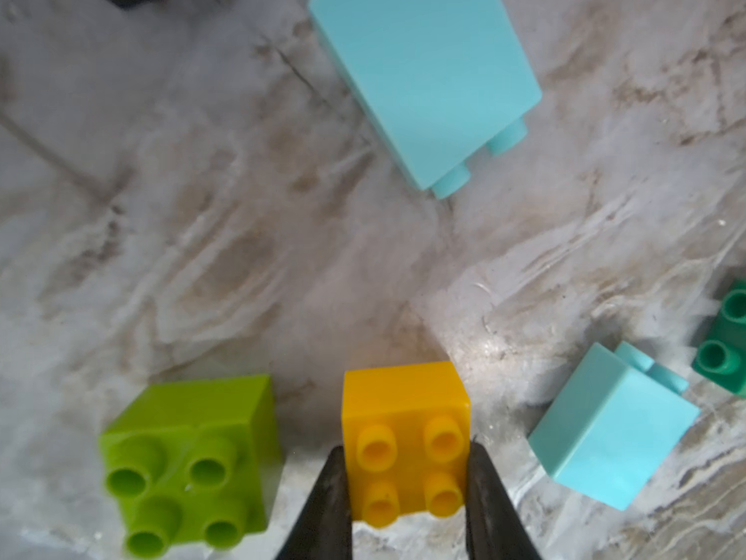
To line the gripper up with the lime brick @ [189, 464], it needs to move 4.7cm left.
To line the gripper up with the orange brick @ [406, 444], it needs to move 0.1cm left.
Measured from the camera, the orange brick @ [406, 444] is 8.3cm away.
